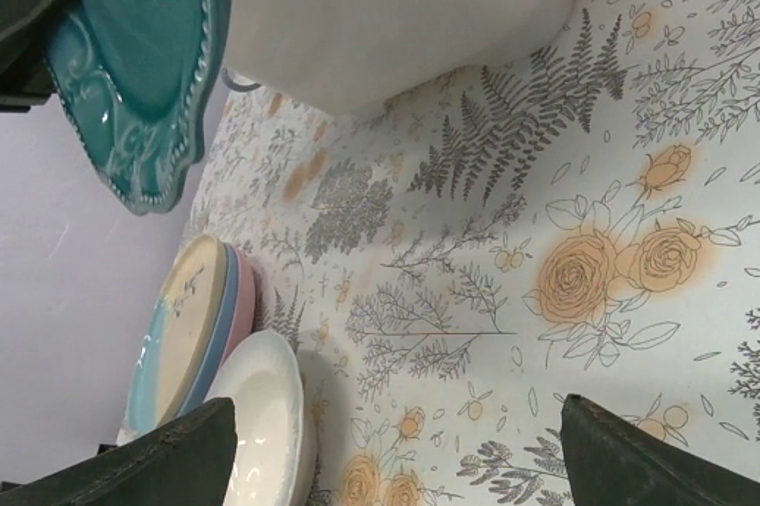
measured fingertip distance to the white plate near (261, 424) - 29 cm
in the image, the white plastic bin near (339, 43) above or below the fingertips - above
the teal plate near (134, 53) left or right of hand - left
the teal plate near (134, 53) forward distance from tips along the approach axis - 14 cm
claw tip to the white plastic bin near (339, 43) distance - 27 cm
